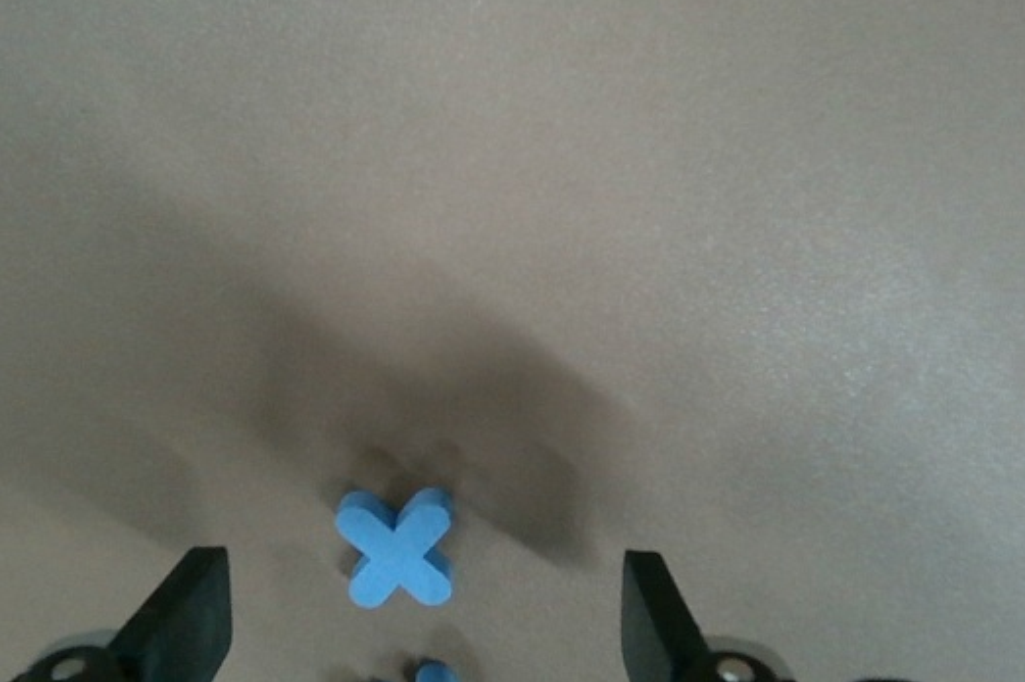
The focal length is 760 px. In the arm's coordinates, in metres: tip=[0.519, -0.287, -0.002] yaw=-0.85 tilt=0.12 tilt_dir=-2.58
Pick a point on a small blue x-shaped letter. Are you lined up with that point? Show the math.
Small blue x-shaped letter: at (394, 541)
Going straight down, the gripper lands at: (425, 601)
Offset right in the picture ≈ -0.007 m
Offset up in the picture ≈ 0.015 m
Picture right, in the arm's axes = (cos(yaw), sin(yaw)) = (cos(-0.85), sin(-0.85)) = (0.660, -0.751)
Picture up, in the arm's axes = (-sin(yaw), cos(yaw)) = (0.751, 0.660)
Move = offset right × picture right + offset up × picture up = -0.007 × (0.660, -0.751) + 0.015 × (0.751, 0.660) = (0.007, 0.015) m
Goal = tip + move = (0.519, -0.287) + (0.007, 0.015) = (0.526, -0.272) m
Length of the move = √(0.007² + 0.015²) = 0.017 m
Lined up (within 0.02 m)? 0.017 < 0.02, so yes
